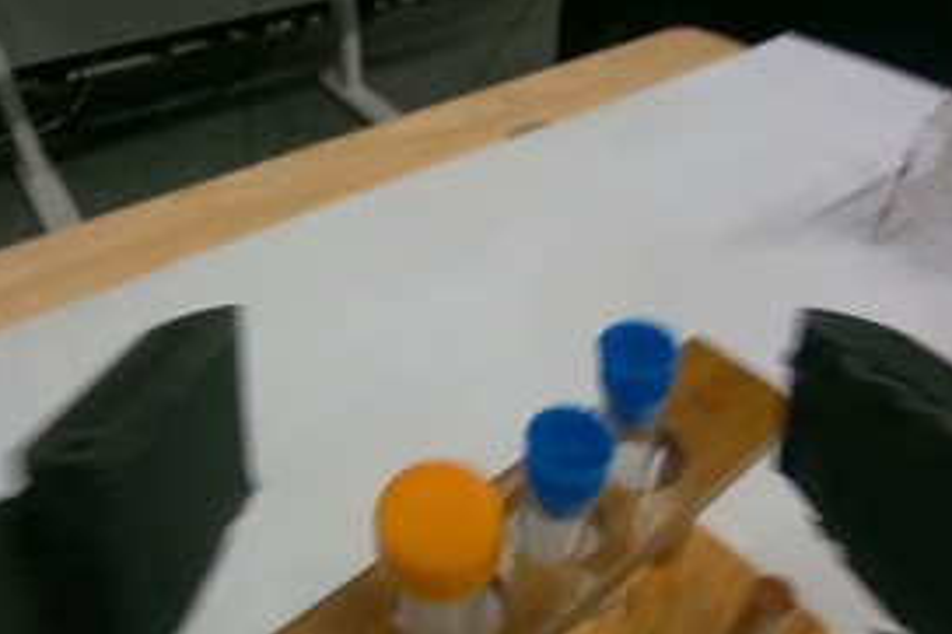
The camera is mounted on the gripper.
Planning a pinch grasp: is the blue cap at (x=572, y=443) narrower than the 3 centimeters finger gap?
Yep.
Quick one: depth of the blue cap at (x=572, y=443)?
13.8 centimeters, roughly.
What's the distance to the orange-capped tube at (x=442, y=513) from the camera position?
Its depth is about 12.2 centimeters.
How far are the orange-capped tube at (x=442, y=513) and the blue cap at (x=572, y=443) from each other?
I'd say 3.0 centimeters.
